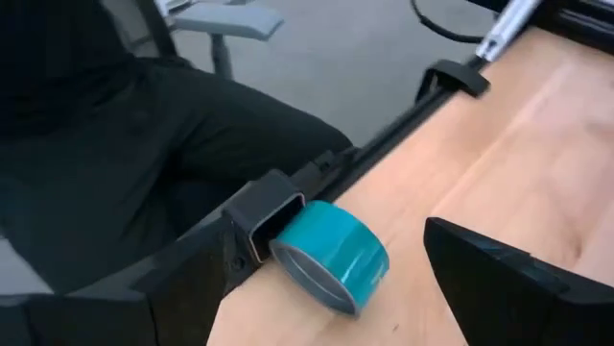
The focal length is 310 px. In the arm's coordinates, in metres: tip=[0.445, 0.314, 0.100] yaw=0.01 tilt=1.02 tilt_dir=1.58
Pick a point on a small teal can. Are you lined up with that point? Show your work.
Small teal can: pixel (327, 249)
Where the gripper would land if lowered vertically: (321, 311)
Gap right in the picture ≈ 0.001 m
Gap up in the picture ≈ 0.018 m
Picture right, in the arm's axes = (cos(yaw), sin(yaw)) = (cos(0.01), sin(0.01)) = (1.000, 0.010)
Picture up, in the arm's axes = (-sin(yaw), cos(yaw)) = (-0.010, 1.000)
Move = gap right × picture right + gap up × picture up = 0.001 × (1.000, 0.010) + 0.018 × (-0.010, 1.000) = (0.001, 0.018) m
New position = tip + move = (0.445, 0.314) + (0.001, 0.018) = (0.446, 0.332) m
Length of the move = √(0.001² + 0.018²) = 0.018 m
Lined up (within 0.02 m)? 0.018 < 0.02, so yes
